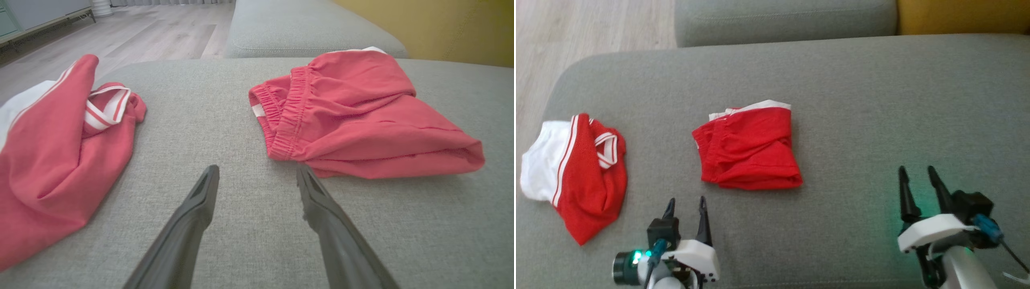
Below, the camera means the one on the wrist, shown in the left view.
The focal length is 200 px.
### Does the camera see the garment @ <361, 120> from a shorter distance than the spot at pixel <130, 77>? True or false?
True.

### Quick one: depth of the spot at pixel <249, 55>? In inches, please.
Approx. 21.3 inches.

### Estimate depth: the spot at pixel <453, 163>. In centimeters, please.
Approx. 14.5 centimeters.

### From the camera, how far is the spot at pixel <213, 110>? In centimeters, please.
Approx. 23.4 centimeters.

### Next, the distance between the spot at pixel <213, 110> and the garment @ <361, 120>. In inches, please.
Approx. 6.2 inches.

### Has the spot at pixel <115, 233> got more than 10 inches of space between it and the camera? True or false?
False.

